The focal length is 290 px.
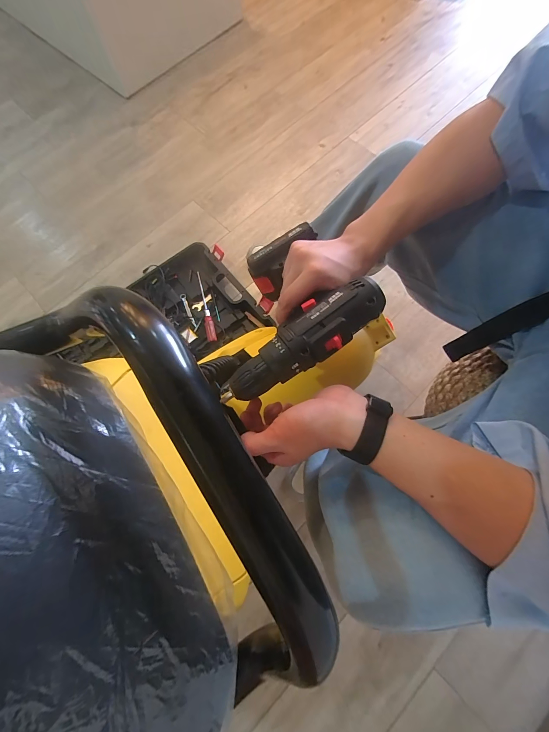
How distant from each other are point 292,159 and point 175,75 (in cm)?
68.3

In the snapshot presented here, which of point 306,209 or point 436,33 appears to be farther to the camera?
point 436,33

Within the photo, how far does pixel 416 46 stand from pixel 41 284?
1.80 meters

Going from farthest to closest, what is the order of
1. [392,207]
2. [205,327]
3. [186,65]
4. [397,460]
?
1. [186,65]
2. [205,327]
3. [392,207]
4. [397,460]

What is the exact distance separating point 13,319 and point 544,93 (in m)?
1.26

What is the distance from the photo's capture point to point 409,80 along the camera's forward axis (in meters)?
1.20

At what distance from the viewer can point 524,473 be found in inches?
10.00

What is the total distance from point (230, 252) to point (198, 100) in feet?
2.52

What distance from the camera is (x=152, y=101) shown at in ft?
3.84

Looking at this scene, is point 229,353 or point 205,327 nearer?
point 229,353

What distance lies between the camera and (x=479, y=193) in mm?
353

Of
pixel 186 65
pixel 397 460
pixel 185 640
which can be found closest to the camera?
pixel 185 640

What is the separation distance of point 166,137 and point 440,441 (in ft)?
4.65

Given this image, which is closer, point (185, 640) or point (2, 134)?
point (185, 640)

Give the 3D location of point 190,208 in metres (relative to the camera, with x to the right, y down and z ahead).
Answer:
(-0.297, -0.558, 1.037)

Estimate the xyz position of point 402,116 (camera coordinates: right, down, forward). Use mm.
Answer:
(507, -984, 1158)

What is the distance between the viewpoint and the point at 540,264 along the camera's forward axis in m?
0.39

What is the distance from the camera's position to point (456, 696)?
610 mm

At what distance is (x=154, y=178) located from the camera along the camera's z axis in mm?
1074

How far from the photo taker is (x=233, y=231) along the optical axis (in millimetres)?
1016

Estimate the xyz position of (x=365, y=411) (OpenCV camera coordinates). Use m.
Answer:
(0.084, 0.042, 0.271)

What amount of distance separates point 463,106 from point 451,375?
127.5 cm

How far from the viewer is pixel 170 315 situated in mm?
901
